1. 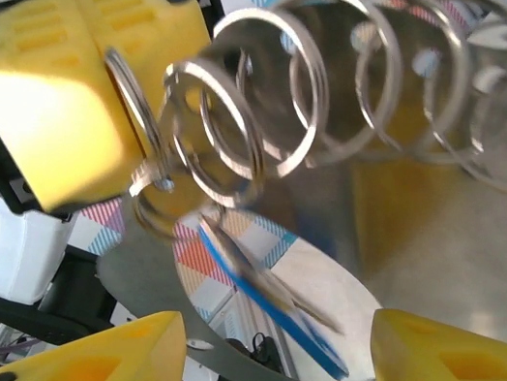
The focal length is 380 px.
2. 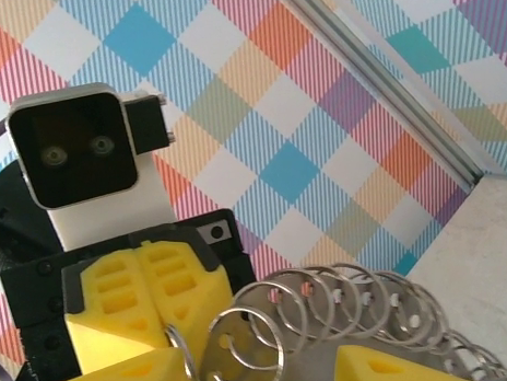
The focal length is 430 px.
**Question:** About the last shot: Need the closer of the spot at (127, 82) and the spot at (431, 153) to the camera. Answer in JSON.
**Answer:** {"value": "spot at (127, 82)"}

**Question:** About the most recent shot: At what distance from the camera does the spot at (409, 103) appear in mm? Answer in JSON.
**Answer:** {"value_mm": 825}

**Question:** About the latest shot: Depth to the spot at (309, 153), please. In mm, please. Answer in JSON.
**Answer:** {"value_mm": 817}

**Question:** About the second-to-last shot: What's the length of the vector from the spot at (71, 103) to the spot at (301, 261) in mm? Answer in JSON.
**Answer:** {"value_mm": 724}

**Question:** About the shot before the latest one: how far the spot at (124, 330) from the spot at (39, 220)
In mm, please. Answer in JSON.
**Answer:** {"value_mm": 267}

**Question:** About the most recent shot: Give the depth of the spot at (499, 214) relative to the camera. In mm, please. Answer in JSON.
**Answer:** {"value_mm": 739}

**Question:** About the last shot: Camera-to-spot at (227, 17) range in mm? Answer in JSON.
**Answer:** {"value_mm": 757}

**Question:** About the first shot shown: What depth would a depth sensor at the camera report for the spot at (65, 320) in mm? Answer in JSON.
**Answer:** {"value_mm": 421}

